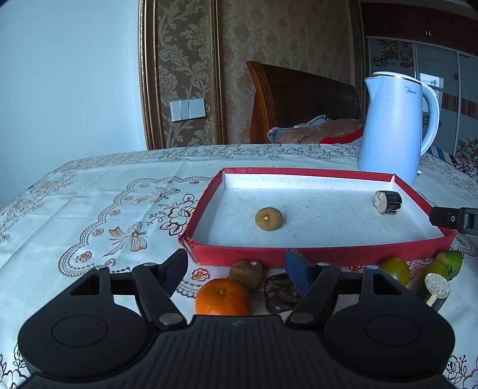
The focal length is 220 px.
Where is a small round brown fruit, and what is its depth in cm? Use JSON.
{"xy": [268, 217], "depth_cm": 25.4}
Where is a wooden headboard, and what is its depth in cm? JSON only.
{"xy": [289, 97], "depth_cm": 131.1}
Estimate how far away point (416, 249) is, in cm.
18.0
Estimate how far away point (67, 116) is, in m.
0.677
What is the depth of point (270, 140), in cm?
118.4
